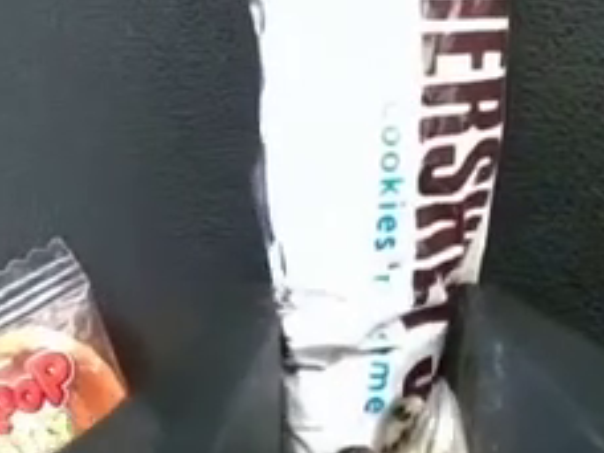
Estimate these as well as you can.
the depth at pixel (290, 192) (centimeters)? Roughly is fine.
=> The camera is 8 centimeters from pixel (290, 192).
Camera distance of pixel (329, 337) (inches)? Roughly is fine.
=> Estimated at 3 inches.
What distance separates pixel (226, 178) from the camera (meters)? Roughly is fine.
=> Close to 0.10 meters.
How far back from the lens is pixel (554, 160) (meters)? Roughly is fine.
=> Depth: 0.09 meters.
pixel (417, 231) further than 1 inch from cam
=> Yes.
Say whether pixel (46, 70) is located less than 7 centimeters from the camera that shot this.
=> No.
